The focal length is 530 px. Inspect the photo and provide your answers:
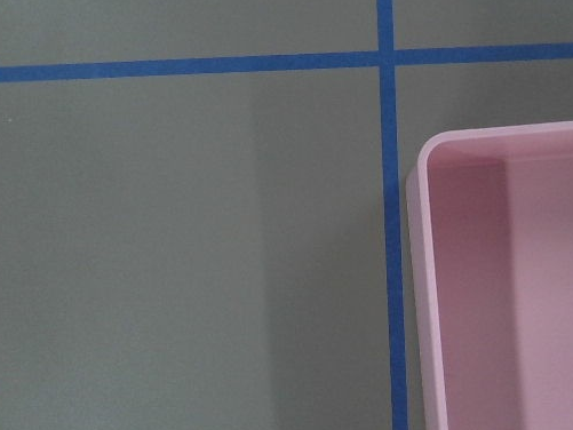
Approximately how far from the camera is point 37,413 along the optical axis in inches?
14.09

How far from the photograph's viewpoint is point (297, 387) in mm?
345

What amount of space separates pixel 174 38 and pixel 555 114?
0.250 metres

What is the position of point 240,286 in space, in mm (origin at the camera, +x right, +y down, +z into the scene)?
(-29, 46, 347)

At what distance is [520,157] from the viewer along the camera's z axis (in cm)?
32.7

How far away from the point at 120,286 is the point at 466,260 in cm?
22.3

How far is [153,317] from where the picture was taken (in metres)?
0.351

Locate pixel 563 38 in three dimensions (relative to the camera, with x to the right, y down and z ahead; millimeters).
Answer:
(177, -113, 328)

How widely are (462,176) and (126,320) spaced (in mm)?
235

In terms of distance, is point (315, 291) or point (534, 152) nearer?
point (534, 152)

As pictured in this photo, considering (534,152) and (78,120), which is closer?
(534,152)

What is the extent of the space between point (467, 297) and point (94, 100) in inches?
10.69

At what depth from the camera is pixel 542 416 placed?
0.332 metres

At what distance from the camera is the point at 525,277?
0.331 metres

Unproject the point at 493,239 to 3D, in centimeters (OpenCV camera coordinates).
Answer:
(13.1, 1.6, 33.2)

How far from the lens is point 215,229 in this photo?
13.66 inches

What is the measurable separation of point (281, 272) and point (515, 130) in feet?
0.562

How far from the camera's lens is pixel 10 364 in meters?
0.359

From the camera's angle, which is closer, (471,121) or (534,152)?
(534,152)

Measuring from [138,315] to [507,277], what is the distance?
237mm

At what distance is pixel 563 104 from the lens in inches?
12.96
